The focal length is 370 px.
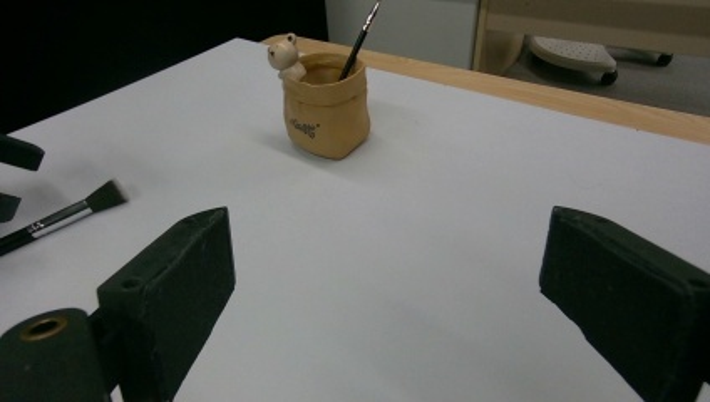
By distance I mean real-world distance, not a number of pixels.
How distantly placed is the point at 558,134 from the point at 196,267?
0.36 m

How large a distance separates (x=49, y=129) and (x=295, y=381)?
1.518ft

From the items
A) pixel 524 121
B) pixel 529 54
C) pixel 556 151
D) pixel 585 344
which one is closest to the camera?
pixel 585 344

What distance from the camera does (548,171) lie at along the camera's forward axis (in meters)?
0.31

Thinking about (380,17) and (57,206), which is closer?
(57,206)

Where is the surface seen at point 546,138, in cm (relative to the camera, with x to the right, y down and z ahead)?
(18.3, -6.0, 34.5)

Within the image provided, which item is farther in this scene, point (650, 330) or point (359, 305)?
point (359, 305)

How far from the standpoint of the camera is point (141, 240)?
0.949ft

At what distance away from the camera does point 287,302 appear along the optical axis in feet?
0.78

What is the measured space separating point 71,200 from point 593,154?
1.568ft

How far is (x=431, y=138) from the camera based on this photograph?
362 millimetres

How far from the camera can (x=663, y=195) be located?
0.28 meters

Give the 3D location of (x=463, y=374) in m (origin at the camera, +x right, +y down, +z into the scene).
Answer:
(0.058, 0.093, 0.194)

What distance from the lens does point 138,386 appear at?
64 mm

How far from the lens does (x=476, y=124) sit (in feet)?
1.22

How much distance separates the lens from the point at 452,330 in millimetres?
212

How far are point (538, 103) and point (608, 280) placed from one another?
0.41 meters

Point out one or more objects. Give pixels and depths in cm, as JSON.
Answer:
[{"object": "tan cup", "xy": [325, 113], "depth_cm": 31.5}, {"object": "thin brush", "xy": [359, 41], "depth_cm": 33.2}]
